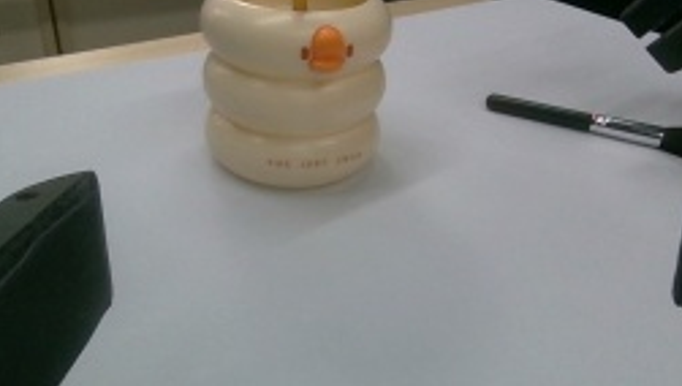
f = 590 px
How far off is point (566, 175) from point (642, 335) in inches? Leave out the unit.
5.1

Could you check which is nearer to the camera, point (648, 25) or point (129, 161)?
point (129, 161)

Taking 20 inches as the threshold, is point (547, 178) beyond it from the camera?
nope

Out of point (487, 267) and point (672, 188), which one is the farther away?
point (672, 188)

